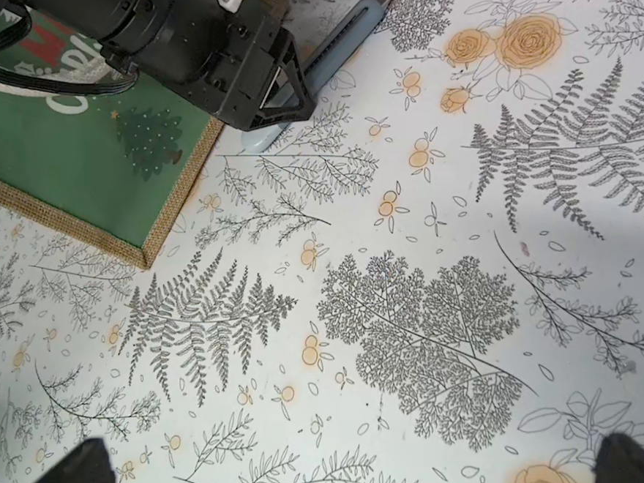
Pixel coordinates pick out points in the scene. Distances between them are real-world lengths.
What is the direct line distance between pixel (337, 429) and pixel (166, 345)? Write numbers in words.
Fifteen centimetres.
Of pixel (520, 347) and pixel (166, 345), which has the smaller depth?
Pixel (520, 347).
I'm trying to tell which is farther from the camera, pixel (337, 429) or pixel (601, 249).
Pixel (337, 429).
